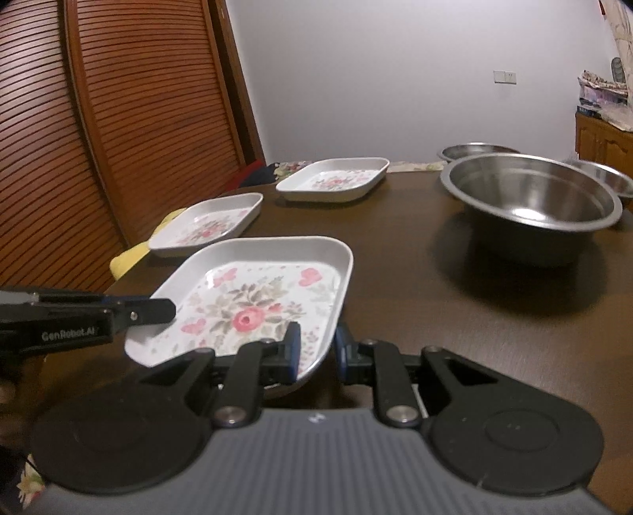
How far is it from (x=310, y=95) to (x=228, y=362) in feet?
7.38

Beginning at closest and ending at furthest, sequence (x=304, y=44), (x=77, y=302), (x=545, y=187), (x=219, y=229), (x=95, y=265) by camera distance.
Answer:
1. (x=77, y=302)
2. (x=545, y=187)
3. (x=219, y=229)
4. (x=95, y=265)
5. (x=304, y=44)

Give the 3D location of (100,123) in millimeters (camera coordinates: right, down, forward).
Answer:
(-643, -402, 615)

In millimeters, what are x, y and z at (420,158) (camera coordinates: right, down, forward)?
(748, -741, 1966)

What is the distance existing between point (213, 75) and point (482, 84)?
1.68m

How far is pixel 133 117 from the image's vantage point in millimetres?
728

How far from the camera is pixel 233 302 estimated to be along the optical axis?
0.19 m

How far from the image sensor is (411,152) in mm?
1967

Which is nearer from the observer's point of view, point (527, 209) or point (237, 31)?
point (527, 209)

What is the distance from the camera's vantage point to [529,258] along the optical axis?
6.97 inches

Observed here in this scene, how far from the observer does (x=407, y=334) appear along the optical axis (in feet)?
0.58

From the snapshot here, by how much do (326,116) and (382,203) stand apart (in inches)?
76.30

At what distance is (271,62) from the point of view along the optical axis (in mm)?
1867

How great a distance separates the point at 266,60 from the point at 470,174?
2243 millimetres

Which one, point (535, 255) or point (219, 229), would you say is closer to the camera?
point (535, 255)

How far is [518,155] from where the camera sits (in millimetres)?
251

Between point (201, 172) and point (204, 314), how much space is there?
1.04 meters

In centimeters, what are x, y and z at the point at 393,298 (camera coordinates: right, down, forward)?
(5.4, 2.8, 20.8)

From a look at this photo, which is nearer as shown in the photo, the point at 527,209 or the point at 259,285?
the point at 259,285

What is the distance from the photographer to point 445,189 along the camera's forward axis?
0.36 m

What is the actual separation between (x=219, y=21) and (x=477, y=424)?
1529 millimetres

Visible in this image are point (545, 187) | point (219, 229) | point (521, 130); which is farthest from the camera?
point (521, 130)

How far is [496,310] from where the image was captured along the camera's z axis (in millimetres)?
172
